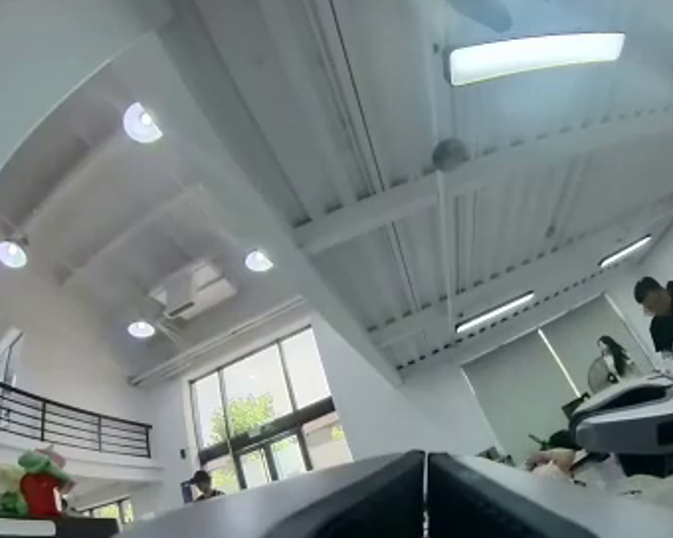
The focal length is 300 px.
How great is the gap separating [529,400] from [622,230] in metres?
3.275

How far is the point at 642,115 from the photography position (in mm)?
1772

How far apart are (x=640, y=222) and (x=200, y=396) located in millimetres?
9253

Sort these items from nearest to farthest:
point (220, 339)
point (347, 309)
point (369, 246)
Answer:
point (369, 246) → point (347, 309) → point (220, 339)

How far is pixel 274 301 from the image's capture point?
246.73 inches

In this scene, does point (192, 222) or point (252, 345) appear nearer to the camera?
point (192, 222)

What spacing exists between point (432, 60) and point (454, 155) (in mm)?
523

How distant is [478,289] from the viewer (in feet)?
11.622

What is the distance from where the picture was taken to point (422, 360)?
511.0 centimetres

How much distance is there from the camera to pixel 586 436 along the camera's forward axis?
15.2 cm

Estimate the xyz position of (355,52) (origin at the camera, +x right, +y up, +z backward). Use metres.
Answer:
(0.041, 1.082, -1.373)

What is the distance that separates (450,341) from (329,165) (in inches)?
161.60

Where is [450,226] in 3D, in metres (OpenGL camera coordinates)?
(0.993, 0.402, -2.535)

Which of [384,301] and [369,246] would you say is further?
[384,301]

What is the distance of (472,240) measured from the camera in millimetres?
2770

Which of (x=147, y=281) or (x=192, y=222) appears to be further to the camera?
(x=147, y=281)

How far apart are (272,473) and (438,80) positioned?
633.2 centimetres

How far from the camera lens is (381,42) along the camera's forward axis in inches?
53.04

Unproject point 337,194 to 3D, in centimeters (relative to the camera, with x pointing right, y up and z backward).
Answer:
(-0.2, 49.9, -204.0)

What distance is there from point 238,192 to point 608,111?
2895 mm

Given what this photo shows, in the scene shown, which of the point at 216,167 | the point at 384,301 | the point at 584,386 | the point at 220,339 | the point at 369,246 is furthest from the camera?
the point at 220,339

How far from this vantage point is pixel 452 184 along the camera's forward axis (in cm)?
194.4

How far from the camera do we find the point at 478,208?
95.87 inches
